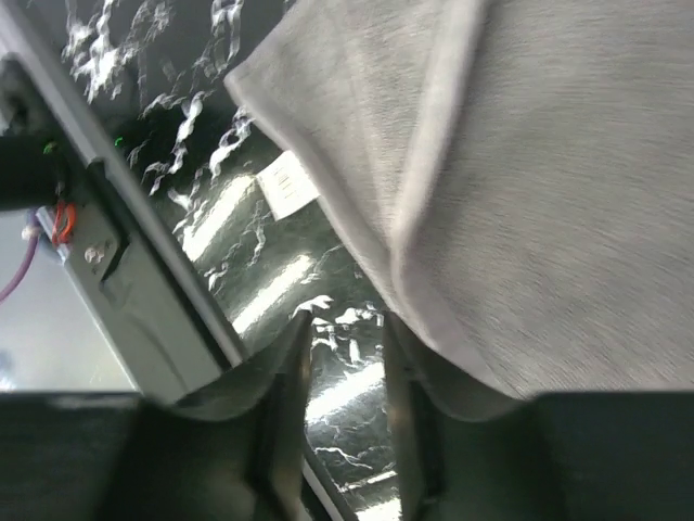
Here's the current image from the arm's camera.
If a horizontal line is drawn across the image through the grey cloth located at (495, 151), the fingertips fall below it.
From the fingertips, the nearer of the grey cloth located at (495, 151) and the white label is the grey cloth.
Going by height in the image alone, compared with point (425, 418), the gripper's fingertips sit higher.
